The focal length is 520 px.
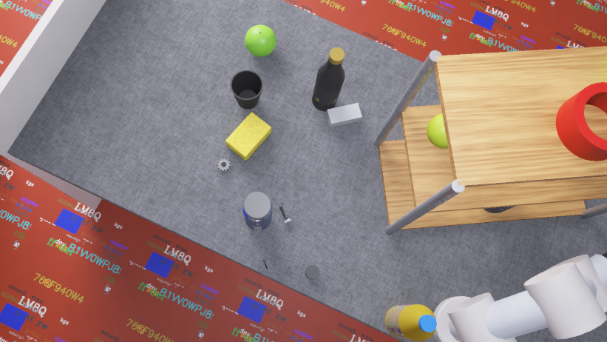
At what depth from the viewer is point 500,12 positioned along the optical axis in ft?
6.96

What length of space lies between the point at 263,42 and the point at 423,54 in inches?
39.95

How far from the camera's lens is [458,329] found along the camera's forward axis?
1015 mm

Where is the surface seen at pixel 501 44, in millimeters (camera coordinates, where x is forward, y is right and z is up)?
(2083, 787, 504)

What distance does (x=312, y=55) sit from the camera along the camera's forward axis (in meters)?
1.29

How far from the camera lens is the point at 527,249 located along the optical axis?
1198 mm

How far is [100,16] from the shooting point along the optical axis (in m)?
1.27

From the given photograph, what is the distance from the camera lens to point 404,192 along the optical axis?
1198 mm

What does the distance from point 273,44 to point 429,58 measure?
50.8 cm

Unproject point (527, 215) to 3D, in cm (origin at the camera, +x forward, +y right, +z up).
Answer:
(120.5, 51.4, -10.1)

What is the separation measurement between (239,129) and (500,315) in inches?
25.95

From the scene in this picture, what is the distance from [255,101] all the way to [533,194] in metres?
0.62

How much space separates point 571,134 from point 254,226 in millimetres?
625

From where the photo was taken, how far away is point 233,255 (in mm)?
1146

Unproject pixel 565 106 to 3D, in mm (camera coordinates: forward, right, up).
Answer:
(785, 392, 96)

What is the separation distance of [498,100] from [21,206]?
1622 millimetres

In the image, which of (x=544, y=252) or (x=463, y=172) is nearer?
(x=463, y=172)

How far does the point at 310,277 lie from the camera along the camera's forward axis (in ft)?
3.71

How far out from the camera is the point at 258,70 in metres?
1.27
